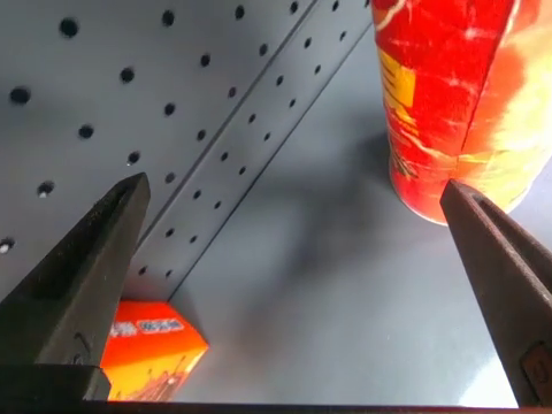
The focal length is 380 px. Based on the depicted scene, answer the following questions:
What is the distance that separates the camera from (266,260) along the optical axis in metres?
0.22

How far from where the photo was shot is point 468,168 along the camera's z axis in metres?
0.14

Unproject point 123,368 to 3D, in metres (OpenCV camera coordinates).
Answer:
(-0.061, 0.065, 0.148)

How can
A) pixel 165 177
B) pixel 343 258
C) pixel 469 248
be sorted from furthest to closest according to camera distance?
pixel 343 258, pixel 165 177, pixel 469 248

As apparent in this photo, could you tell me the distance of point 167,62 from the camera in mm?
141

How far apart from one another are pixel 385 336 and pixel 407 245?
47mm

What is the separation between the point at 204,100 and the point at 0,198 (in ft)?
0.28

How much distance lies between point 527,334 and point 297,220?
14.4cm

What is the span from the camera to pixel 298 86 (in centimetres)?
21.5

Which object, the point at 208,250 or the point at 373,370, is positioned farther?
the point at 208,250

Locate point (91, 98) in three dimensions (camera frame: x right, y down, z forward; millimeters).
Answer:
(-63, -37, 126)

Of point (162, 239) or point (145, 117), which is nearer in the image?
point (145, 117)

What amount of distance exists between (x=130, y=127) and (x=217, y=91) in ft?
0.15

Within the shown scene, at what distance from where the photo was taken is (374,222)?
0.21 m

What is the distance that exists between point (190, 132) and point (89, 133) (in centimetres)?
4.8

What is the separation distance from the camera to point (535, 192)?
0.19 metres

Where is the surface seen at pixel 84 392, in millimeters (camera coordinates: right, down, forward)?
(-31, 30, 59)

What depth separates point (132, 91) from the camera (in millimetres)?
137

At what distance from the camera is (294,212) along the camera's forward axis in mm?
221

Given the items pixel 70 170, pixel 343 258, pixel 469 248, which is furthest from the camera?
pixel 343 258

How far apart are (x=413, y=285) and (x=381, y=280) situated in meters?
0.02

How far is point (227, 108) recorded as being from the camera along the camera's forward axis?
180 millimetres

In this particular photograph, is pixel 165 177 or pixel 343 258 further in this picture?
pixel 343 258
